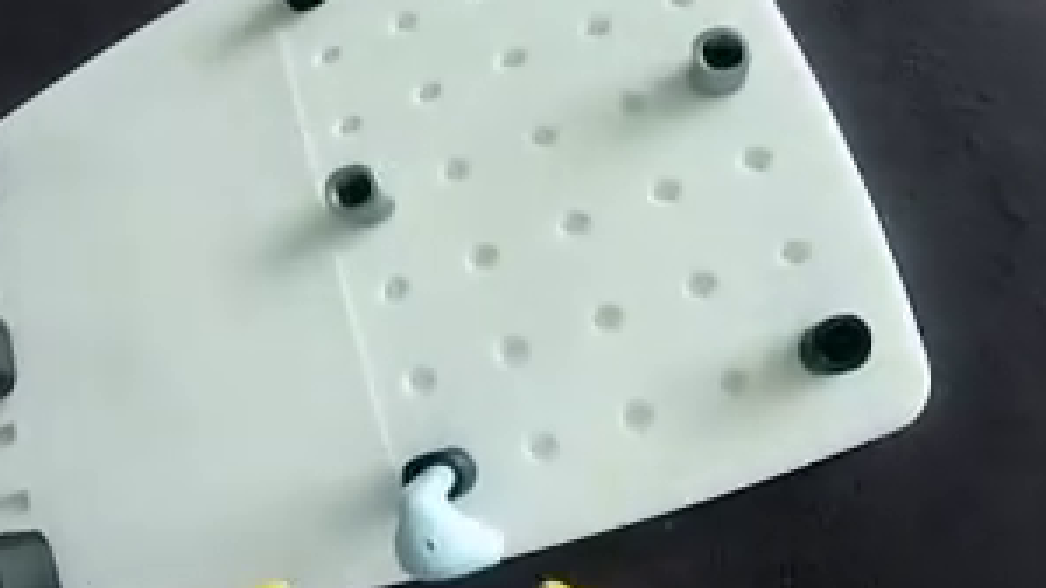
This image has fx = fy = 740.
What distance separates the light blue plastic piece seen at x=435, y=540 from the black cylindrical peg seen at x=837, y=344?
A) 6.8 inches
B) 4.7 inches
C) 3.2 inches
C)

